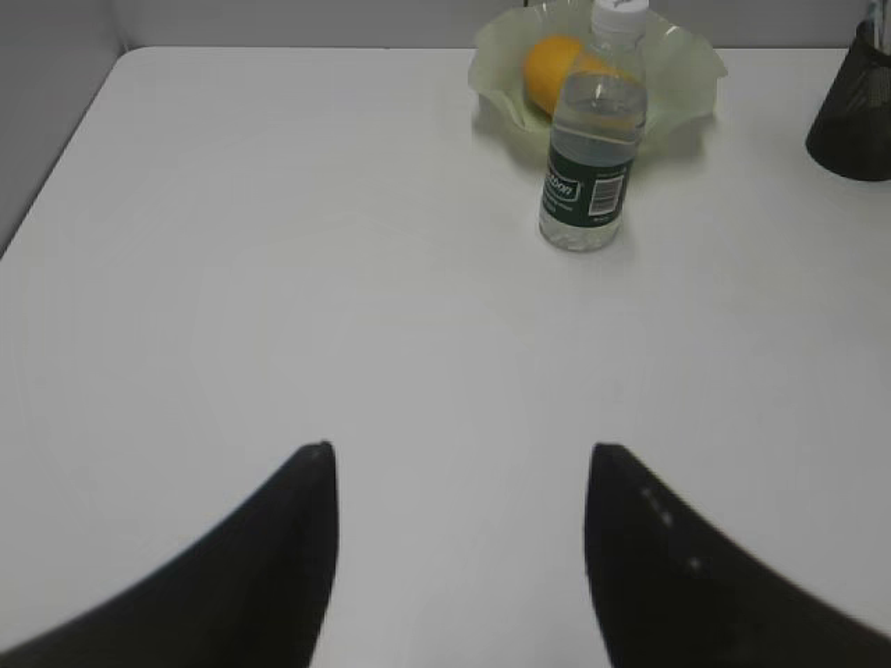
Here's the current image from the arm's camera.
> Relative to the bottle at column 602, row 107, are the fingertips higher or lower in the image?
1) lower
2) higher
1
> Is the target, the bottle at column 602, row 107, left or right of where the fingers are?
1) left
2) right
2
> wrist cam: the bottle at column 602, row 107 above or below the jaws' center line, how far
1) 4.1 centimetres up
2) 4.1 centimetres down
1
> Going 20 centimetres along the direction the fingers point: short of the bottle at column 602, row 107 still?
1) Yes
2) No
1
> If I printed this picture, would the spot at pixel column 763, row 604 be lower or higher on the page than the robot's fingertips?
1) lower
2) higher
1
